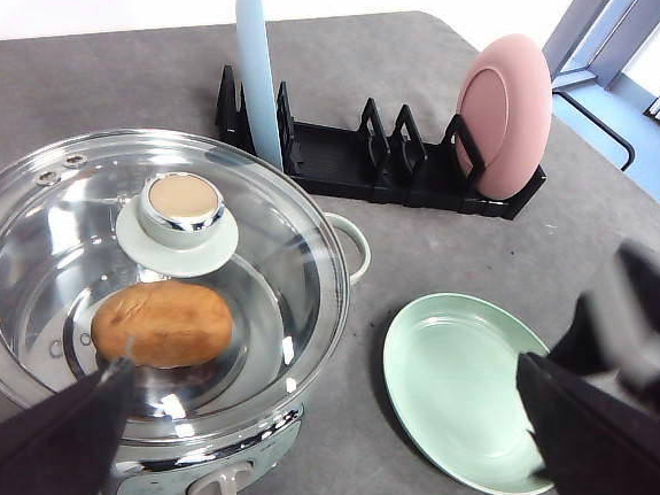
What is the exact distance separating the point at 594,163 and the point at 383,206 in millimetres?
461

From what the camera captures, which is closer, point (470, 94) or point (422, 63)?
point (470, 94)

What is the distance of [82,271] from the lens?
16.16 inches

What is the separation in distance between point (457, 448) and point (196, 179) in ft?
1.076

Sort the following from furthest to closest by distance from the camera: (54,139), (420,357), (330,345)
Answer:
(54,139)
(420,357)
(330,345)

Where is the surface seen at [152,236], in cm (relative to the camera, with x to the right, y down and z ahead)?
(-10.2, -0.7, 30.1)

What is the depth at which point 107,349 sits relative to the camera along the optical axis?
35.6 cm

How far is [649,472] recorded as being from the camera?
0.247 feet

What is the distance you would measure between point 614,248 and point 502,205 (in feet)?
0.642

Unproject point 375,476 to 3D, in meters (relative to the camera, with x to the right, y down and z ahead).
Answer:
(0.038, 0.188, 0.431)

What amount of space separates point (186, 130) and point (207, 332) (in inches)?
13.83

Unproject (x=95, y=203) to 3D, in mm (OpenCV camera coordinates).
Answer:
(-171, -32, 383)

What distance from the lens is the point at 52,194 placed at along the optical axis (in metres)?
0.357

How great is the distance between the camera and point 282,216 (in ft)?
1.376

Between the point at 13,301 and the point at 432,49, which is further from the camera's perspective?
the point at 432,49

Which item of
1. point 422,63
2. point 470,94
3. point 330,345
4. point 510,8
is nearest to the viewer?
point 330,345

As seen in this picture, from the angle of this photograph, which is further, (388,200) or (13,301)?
(388,200)

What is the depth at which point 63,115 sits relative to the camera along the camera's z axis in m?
0.590

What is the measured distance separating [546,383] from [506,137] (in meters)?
0.538

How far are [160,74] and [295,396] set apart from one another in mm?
539

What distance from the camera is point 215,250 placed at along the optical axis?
0.313m

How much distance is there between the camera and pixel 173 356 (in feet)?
1.191

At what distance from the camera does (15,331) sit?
1.163 feet
